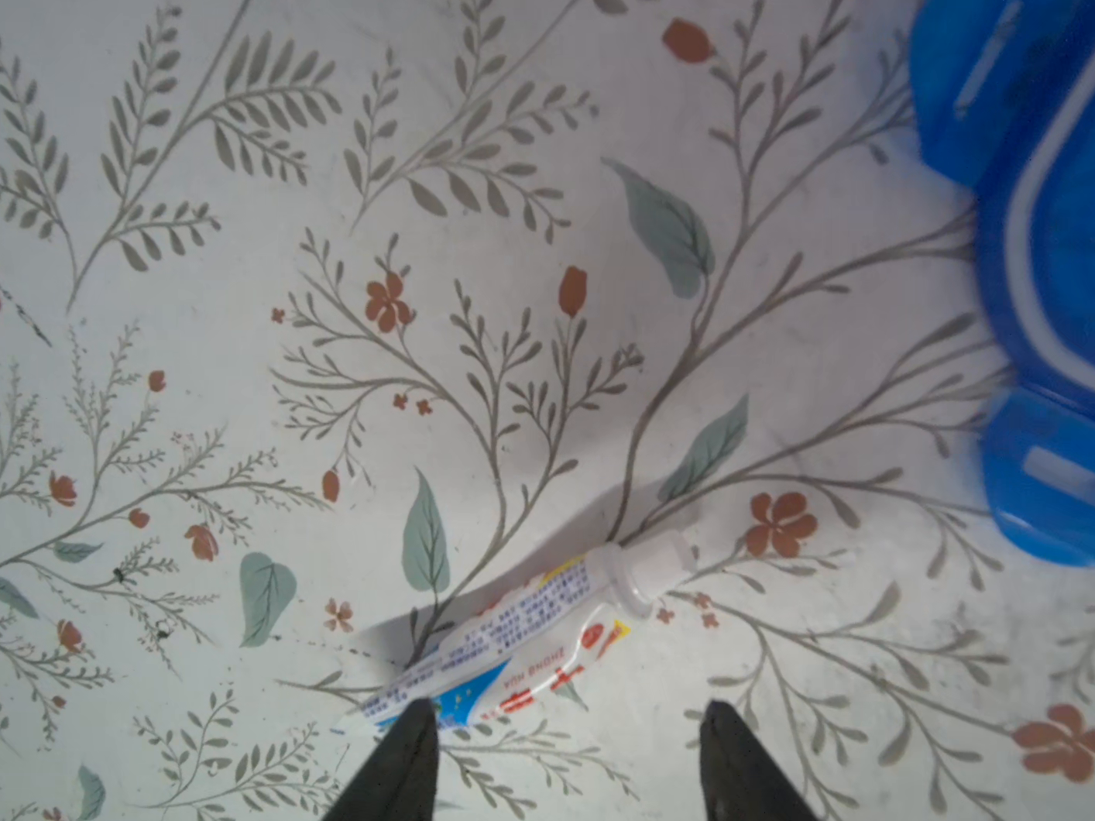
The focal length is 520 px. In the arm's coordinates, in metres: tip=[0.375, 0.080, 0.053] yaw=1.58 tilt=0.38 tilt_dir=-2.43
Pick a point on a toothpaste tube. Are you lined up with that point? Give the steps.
Toothpaste tube: pixel (516, 633)
Where the gripper would land: (598, 657)
Error right in the image ≈ -0.022 m
Error up in the image ≈ -0.001 m
Image right, in the arm's axes = (cos(yaw), sin(yaw)) = (cos(1.58), sin(1.58)) = (-0.009, 1.000)
Image up, in the arm's axes = (-sin(yaw), cos(yaw)) = (-1.000, -0.009)
Move = error right × image right + error up × image up = -0.022 × (-0.009, 1.000) + (-0.001) × (-1.000, -0.009) = (0.001, -0.022) m
Target = tip + move = (0.375, 0.080) + (0.001, -0.022) = (0.376, 0.058) m
Length of the move = √(0.001² + (-0.022)²) = 0.022 m
Lined up (within 0.02 m)? 0.022 ≥ 0.02, so no
